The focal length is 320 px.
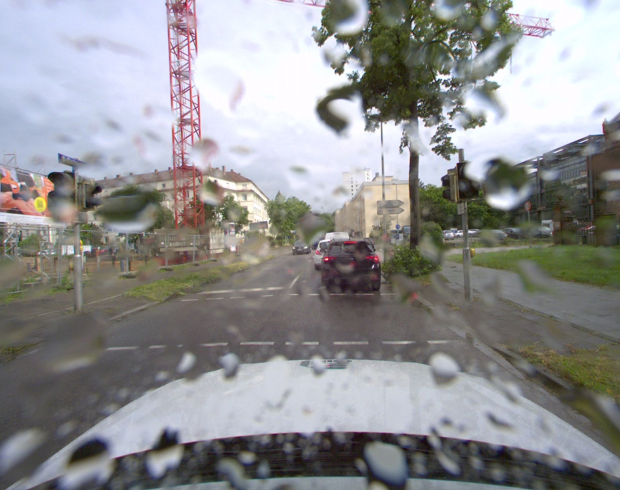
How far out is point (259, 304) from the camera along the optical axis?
7.59 metres

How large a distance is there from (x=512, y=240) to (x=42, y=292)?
134 ft

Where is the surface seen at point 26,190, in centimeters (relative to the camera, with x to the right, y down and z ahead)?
(-1065, -202, 1231)

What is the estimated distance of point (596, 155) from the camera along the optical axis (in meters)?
52.5

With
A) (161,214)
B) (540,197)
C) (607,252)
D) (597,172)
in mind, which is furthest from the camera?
(540,197)

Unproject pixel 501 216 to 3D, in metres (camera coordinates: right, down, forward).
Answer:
(47.13, -6.88, 75.75)

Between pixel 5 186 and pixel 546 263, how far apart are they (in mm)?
19208

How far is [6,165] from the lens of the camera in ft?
38.6

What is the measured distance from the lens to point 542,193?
6669cm

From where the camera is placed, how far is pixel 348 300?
860 cm

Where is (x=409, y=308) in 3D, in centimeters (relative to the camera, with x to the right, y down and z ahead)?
(332, 207, 1045)

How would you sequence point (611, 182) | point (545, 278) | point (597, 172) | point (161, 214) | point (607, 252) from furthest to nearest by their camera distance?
point (597, 172), point (611, 182), point (161, 214), point (607, 252), point (545, 278)

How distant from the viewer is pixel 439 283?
929cm

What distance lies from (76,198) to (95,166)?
1158mm

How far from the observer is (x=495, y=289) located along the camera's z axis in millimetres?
7526

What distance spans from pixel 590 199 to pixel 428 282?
209 ft

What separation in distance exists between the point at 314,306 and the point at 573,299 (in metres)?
5.86

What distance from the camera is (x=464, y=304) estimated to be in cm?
658

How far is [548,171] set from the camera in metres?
63.4

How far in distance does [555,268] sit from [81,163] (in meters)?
13.4

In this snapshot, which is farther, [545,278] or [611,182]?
[611,182]

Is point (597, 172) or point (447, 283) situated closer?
point (447, 283)

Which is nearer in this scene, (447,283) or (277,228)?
(447,283)
